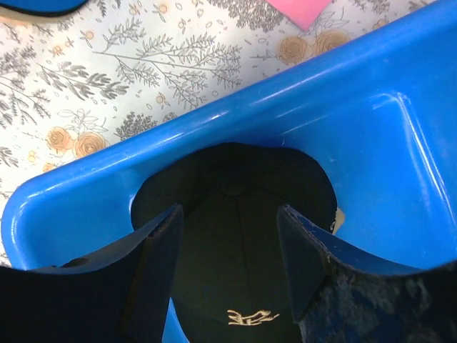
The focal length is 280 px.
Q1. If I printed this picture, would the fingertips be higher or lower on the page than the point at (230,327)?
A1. higher

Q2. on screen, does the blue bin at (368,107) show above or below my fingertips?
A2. above

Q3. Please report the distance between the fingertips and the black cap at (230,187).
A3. 2.3 inches

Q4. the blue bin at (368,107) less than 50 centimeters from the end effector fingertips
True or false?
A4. true

